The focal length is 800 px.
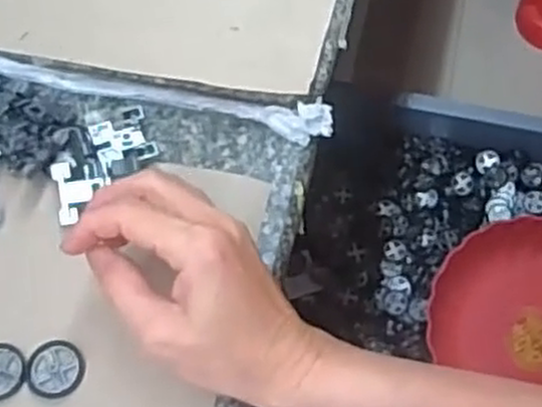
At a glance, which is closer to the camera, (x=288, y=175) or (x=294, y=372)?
(x=294, y=372)

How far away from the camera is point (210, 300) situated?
0.35 meters

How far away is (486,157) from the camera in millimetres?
891

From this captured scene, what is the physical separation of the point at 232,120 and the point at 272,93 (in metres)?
0.03

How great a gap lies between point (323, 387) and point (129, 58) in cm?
22.0

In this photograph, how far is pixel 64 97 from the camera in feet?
1.55

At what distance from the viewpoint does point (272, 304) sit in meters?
0.37

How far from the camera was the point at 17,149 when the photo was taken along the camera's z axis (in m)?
0.44

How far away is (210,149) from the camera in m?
0.45

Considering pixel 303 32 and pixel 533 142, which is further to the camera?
pixel 533 142

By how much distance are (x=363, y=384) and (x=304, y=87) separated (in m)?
0.16

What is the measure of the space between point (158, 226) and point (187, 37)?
0.494ft

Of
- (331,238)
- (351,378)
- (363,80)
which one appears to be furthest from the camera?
(363,80)

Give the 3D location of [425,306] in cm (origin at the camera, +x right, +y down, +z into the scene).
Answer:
(16.2, 10.8, 83.4)

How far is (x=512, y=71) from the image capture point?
4.195 feet

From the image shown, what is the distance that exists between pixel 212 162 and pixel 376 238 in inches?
17.31

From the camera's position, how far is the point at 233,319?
1.160 feet

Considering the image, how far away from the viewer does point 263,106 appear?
0.45 m

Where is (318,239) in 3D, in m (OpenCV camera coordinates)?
(0.051, 0.039, 0.853)

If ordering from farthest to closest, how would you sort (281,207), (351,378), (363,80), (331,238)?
(363,80)
(331,238)
(281,207)
(351,378)

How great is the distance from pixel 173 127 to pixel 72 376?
147 millimetres

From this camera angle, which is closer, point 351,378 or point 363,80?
point 351,378

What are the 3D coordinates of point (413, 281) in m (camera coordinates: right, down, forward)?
(0.151, 0.083, 0.846)
